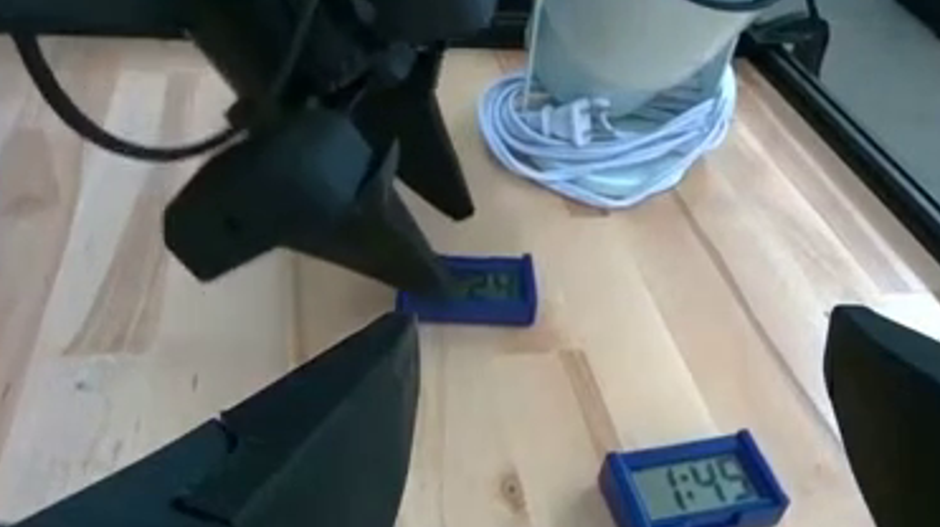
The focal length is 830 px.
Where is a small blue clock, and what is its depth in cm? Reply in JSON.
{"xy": [690, 495], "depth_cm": 30.3}
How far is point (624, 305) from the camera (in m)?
0.398
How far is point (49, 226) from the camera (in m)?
0.373
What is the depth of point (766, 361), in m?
0.383
